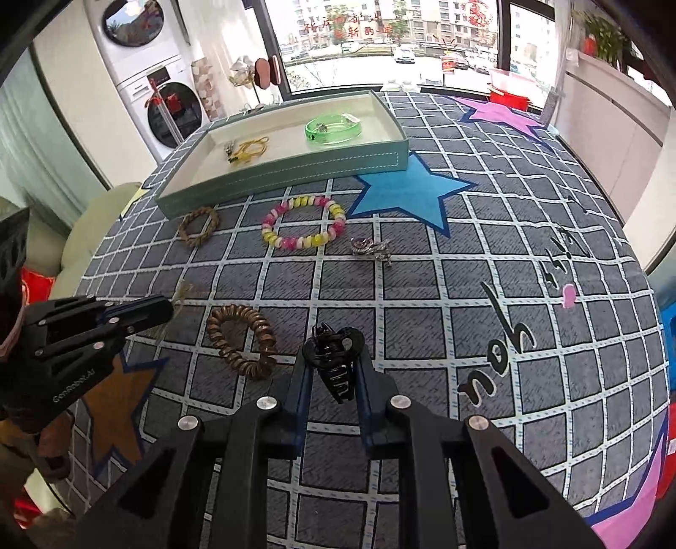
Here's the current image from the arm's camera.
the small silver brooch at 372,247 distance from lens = 0.183 meters.
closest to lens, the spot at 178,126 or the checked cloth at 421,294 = The checked cloth at 421,294.
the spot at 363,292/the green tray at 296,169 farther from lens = The green tray at 296,169.
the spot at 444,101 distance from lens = 0.353 meters.
